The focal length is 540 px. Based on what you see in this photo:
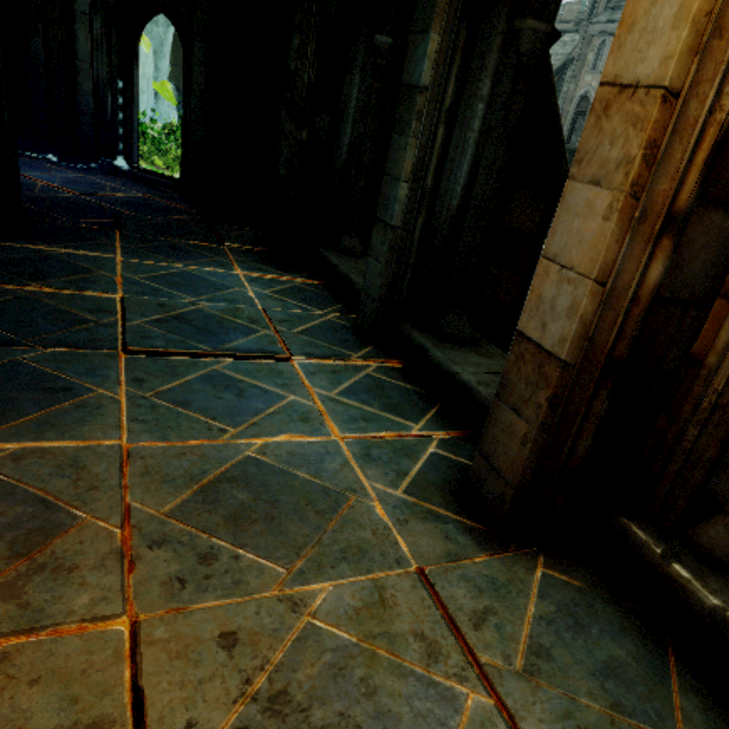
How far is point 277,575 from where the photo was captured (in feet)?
6.86

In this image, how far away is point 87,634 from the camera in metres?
1.75

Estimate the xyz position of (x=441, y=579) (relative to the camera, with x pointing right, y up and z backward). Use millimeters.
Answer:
(334, -923, -2185)

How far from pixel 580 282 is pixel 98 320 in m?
3.34

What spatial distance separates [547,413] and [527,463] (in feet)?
0.88

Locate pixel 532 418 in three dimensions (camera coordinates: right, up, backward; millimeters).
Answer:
(764, -249, -2337)

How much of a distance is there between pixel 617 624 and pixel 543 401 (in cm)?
101

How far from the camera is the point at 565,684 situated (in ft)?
5.82

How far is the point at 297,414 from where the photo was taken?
3.35m

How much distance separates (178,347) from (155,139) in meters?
13.5

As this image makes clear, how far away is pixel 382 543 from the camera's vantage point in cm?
236

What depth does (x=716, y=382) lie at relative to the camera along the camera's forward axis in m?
2.08

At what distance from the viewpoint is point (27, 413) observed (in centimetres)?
282

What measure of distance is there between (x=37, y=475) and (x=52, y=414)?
0.52 m

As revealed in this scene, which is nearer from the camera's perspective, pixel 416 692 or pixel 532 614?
pixel 416 692

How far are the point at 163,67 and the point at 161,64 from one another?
25 centimetres

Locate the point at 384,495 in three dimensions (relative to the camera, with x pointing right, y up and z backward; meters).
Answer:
(0.11, -0.69, -2.72)

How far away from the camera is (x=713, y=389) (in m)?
2.09

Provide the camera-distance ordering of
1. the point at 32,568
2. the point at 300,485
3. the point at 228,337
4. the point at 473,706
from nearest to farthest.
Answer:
the point at 473,706
the point at 32,568
the point at 300,485
the point at 228,337

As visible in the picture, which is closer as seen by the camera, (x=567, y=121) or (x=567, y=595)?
(x=567, y=595)

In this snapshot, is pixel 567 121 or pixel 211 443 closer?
pixel 211 443

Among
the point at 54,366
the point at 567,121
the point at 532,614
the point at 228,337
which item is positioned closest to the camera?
the point at 532,614

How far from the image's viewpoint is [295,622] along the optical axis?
1873mm
